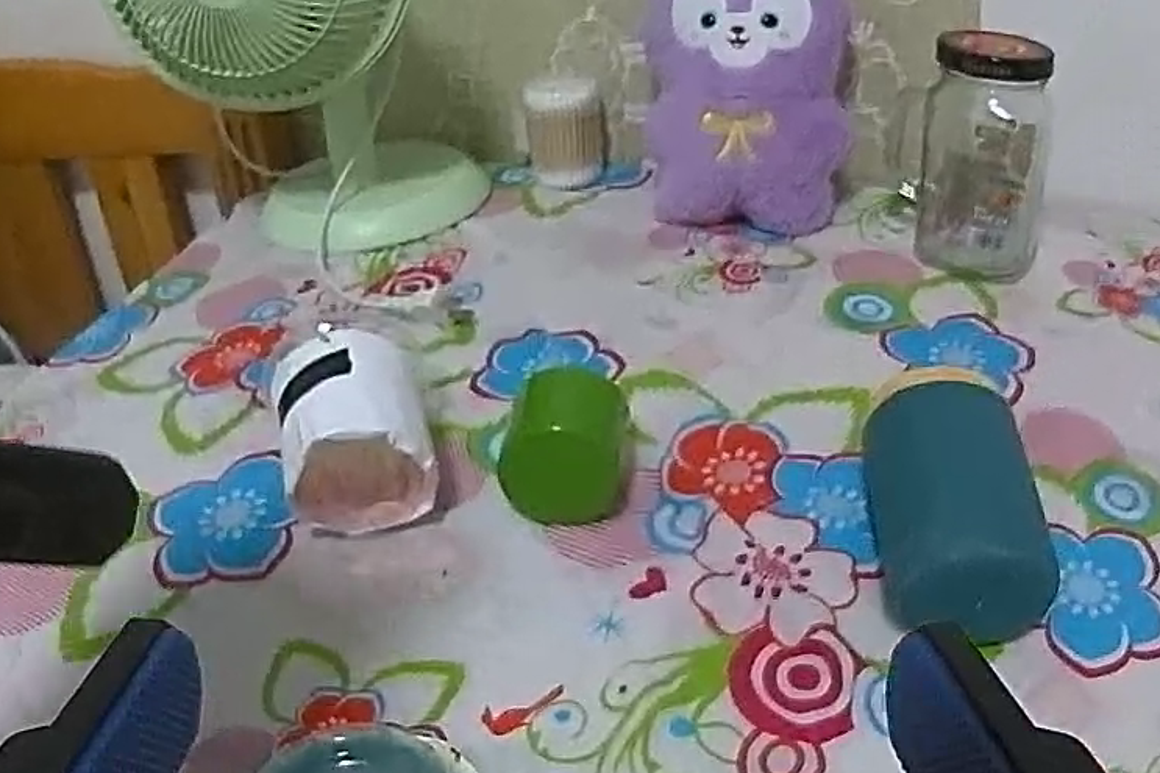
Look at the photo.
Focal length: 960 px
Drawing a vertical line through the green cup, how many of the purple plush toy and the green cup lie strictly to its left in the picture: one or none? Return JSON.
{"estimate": "none"}
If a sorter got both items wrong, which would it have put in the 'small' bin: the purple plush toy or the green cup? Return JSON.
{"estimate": "the purple plush toy"}
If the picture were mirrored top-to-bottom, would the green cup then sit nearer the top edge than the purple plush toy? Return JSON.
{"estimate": "yes"}
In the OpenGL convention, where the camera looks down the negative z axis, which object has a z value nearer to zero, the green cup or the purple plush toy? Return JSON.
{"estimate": "the green cup"}
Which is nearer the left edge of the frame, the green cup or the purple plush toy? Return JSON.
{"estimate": "the green cup"}
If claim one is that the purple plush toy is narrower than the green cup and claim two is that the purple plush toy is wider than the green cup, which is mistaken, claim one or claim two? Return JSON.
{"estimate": "claim one"}
